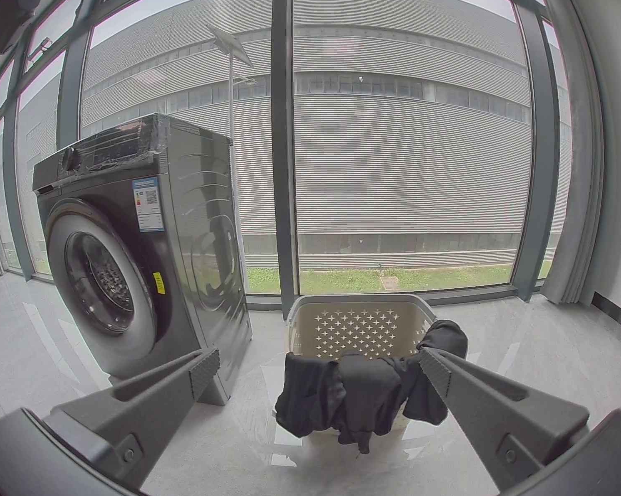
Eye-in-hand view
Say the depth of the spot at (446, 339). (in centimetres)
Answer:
39.3 cm
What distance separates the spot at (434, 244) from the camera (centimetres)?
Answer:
107.4 cm
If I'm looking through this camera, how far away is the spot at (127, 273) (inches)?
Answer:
15.2 in
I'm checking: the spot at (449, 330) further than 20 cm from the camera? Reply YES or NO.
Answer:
YES
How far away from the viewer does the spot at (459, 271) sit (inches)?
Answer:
44.3 in
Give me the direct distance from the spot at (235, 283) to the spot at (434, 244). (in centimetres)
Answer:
100.4 cm
